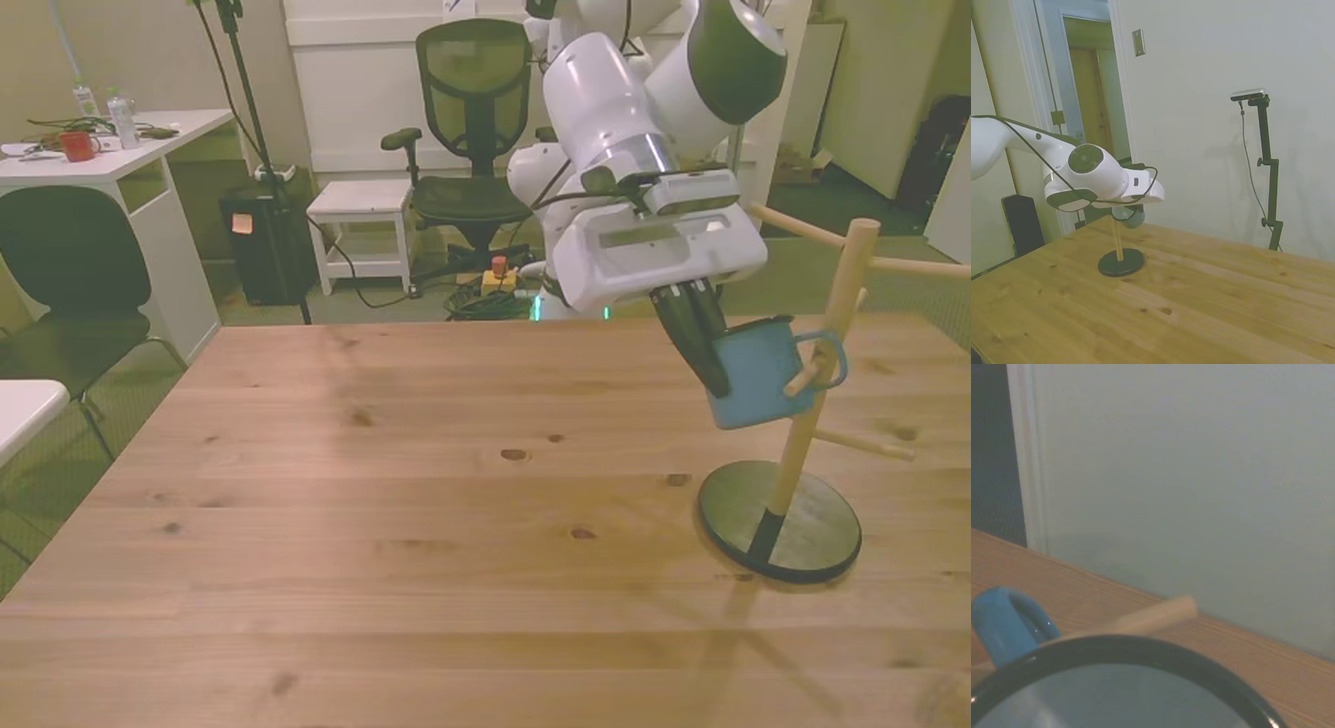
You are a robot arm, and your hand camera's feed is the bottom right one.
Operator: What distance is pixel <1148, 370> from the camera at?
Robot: The camera is 72.0 centimeters from pixel <1148, 370>.
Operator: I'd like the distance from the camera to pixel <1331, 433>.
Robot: The camera is 63.1 centimeters from pixel <1331, 433>.
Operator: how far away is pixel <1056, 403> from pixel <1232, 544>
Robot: Roughly 38.3 centimeters.
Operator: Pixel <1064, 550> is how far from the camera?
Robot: Roughly 100.6 centimeters.
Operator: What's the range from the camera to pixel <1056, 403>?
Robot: It's roughly 83.4 centimeters from the lens.
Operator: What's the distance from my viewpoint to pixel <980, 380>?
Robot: 283.6 centimeters from the camera.
